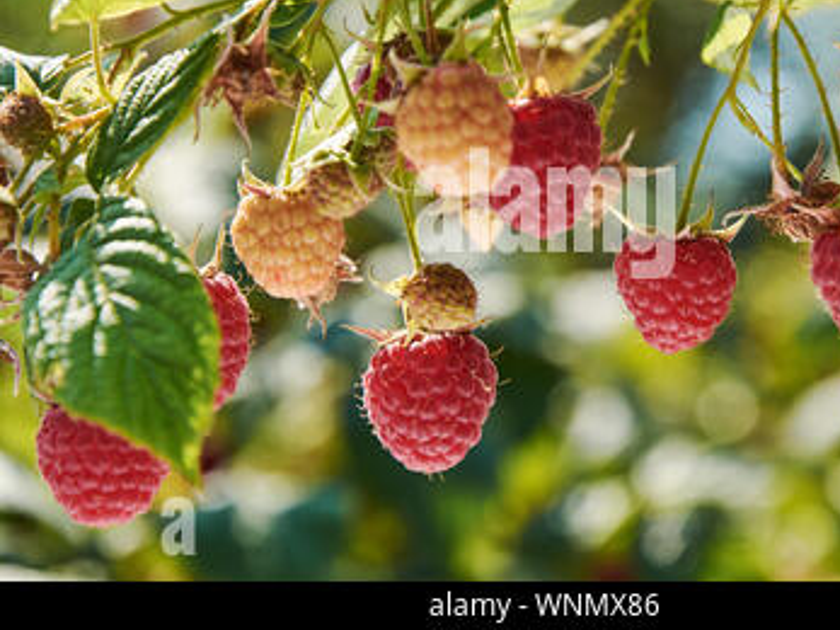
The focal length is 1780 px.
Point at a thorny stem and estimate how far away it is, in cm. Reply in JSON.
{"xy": [717, 112], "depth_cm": 25.9}
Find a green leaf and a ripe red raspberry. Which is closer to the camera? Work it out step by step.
Green leaf: pixel (127, 335), depth ≈ 21.2 cm
Ripe red raspberry: pixel (429, 398), depth ≈ 26.3 cm
Comparison: 21.2 < 26.3
Closer: green leaf
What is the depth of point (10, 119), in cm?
23.4
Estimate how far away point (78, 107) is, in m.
0.246
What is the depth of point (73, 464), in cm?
23.9
